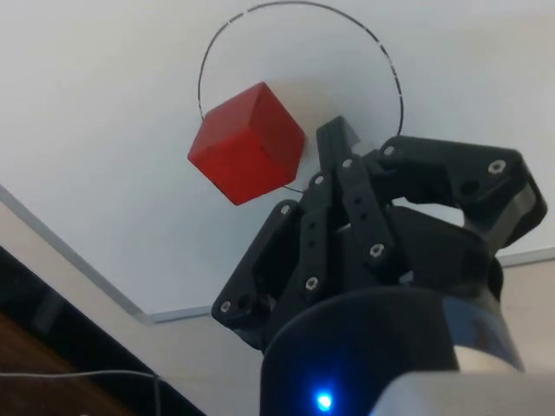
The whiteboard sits 0.376 m from the camera.
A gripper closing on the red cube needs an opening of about 0.067 m.
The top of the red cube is 0.056 m above the table.
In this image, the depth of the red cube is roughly 0.306 m.
